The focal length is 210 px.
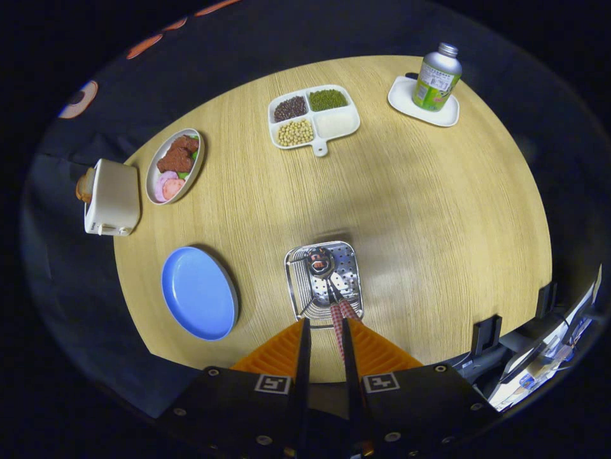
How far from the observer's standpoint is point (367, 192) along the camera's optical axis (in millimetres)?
299

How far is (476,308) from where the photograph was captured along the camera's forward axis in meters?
0.230

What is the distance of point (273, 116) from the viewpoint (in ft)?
1.138

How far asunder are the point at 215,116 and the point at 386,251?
20.28 inches

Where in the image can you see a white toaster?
(113, 198)

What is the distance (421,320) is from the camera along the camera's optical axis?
25.5 centimetres

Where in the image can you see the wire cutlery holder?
(320, 285)

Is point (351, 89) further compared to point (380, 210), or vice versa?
point (351, 89)

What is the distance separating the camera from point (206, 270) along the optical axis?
35.5 centimetres

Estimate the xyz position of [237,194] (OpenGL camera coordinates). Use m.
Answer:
(-0.124, 0.074, -0.361)

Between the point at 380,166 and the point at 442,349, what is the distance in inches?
14.44

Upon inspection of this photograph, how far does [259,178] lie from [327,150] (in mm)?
129

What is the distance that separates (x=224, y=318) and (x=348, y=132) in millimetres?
433

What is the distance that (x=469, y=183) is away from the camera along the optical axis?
0.834 ft

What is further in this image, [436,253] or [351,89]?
[351,89]

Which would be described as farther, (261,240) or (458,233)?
(261,240)

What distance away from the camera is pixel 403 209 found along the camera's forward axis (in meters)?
0.282

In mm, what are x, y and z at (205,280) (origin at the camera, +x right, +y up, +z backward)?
(-191, -108, -354)

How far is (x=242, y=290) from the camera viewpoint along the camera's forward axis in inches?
13.40

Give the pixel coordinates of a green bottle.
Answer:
(435, 76)

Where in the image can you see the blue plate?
(198,294)
